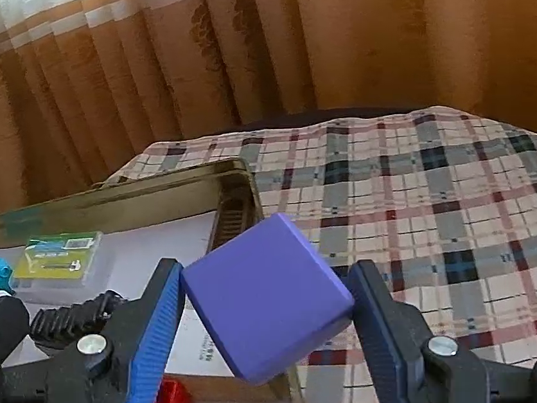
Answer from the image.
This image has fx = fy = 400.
<question>Which side of centre would the plaid cloth at x=525, y=252 appear on in a copy of this photo wrongly mirrored left-to-right once, right or left?</question>
<answer>Left.</answer>
<question>I want a half-size crop that excludes the part of the plaid cloth at x=525, y=252. Which half do I discard, right or left?</question>
<answer>Right.</answer>
